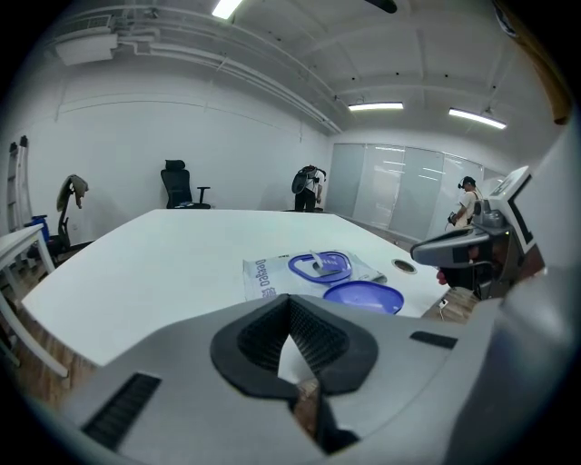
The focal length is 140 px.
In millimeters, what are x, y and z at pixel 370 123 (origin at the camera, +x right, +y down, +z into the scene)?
(2339, -3036, 2953)

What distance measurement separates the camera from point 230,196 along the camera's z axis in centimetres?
245.5

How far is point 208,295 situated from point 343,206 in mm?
4425

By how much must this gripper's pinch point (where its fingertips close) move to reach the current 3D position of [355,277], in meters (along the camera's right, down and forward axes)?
(0.091, 0.017, 0.075)

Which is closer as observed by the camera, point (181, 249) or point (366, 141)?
point (181, 249)

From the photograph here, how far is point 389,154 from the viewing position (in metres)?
2.87

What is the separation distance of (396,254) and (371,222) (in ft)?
12.64

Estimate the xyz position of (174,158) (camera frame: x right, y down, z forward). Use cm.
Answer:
(-169.6, -106.7, 155.8)

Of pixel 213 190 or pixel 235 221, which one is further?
pixel 213 190

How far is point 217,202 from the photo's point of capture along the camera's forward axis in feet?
7.58

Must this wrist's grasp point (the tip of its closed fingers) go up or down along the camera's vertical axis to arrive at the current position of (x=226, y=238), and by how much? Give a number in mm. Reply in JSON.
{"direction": "up", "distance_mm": 33}

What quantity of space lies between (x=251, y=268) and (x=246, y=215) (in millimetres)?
351

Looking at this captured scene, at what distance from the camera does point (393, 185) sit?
297.8 centimetres

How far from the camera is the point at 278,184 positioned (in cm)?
319.1

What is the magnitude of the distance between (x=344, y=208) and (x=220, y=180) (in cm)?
351.0

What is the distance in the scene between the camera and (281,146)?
2900 mm

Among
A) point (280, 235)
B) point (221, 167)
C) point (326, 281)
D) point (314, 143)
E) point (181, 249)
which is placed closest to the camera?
point (326, 281)

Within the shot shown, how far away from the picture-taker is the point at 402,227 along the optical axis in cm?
298.5

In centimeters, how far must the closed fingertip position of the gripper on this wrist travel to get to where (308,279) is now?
7.0

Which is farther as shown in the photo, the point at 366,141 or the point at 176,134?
the point at 366,141

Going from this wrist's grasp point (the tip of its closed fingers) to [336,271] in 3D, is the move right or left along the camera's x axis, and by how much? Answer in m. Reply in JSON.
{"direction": "right", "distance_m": 0.062}

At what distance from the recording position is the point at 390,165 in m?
2.92

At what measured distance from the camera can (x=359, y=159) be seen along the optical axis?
11.382ft

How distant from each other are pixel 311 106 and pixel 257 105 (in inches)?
46.16

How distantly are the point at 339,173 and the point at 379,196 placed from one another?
1382mm

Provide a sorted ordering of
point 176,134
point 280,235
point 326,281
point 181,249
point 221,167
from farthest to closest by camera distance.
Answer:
point 221,167, point 176,134, point 280,235, point 181,249, point 326,281

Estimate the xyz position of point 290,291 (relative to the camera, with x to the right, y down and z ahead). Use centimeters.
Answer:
(0.2, 7.4, 15.7)
